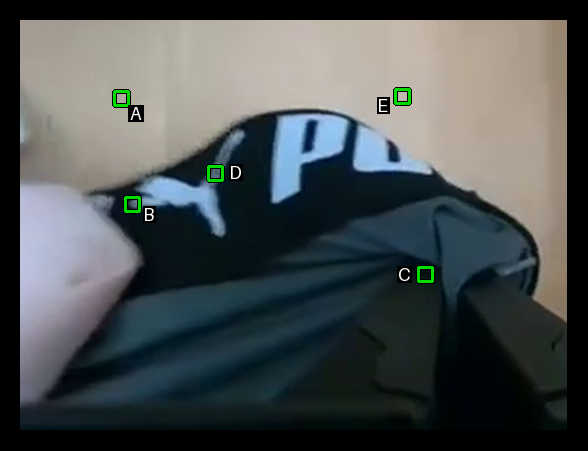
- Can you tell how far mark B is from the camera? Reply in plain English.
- The camera is 6.9 in from mark B.
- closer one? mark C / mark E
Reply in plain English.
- That would be mark C.
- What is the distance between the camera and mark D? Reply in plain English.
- Estimated at 6.9 in.
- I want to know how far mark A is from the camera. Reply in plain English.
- Estimated at 8.1 in.
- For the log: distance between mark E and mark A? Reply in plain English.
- Just about 3.9 in.
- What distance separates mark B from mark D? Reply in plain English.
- Around 0.9 in, point to point.
